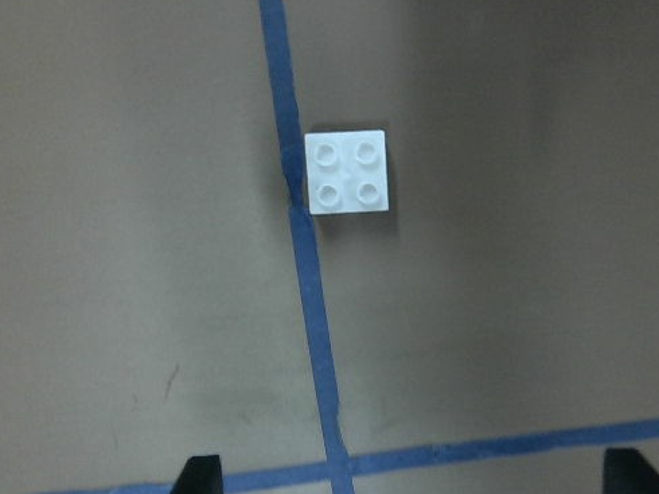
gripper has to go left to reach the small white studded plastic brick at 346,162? Yes.
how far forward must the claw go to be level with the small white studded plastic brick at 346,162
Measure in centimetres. 10.0
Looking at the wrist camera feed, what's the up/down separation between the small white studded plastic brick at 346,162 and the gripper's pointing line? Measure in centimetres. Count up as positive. 7.9
